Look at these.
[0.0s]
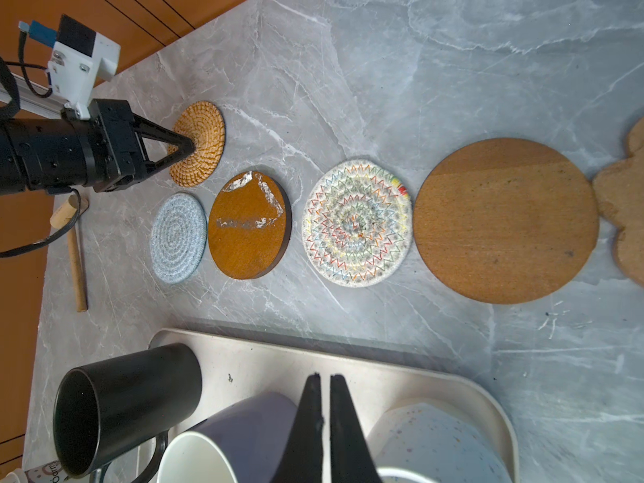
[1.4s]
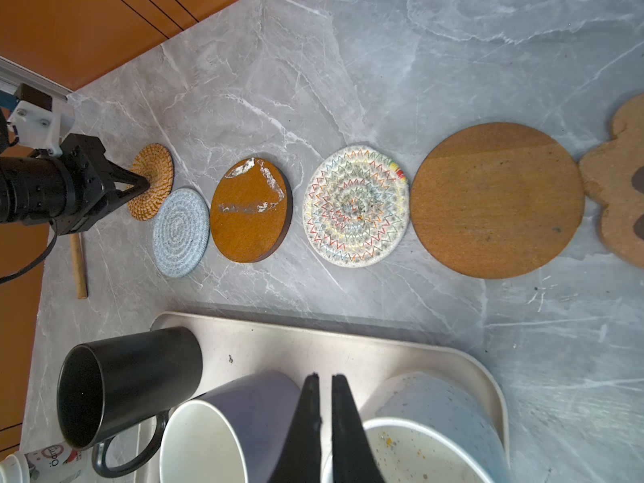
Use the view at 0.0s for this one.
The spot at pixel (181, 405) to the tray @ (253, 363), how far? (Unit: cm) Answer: 9.1
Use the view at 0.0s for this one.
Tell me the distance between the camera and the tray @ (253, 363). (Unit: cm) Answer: 28.0
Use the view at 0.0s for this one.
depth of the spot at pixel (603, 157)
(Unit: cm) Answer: 16.8
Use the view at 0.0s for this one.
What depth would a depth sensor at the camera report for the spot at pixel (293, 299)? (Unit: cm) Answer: 26.8
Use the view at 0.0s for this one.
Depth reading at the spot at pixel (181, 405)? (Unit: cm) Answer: 29.2
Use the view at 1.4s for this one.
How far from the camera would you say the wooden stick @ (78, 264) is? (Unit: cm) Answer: 45.7
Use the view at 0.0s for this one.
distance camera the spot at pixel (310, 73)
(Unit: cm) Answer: 28.4
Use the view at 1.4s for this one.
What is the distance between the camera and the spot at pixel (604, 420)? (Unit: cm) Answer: 16.4
